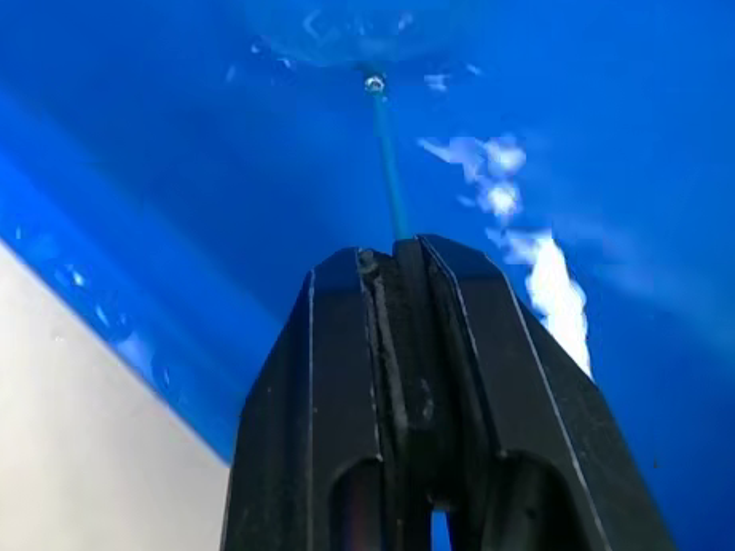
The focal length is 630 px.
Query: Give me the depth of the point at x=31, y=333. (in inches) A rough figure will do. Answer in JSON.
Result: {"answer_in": 7}
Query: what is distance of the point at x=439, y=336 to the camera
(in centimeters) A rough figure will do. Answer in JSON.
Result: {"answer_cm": 7}
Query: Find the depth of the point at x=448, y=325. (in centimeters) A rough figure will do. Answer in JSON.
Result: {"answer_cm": 7}
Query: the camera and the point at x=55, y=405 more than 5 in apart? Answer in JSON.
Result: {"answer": true}
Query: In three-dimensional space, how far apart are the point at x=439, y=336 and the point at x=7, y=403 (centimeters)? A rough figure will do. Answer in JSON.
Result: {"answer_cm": 14}
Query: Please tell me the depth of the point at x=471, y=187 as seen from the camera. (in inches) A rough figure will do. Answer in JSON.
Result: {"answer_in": 6}
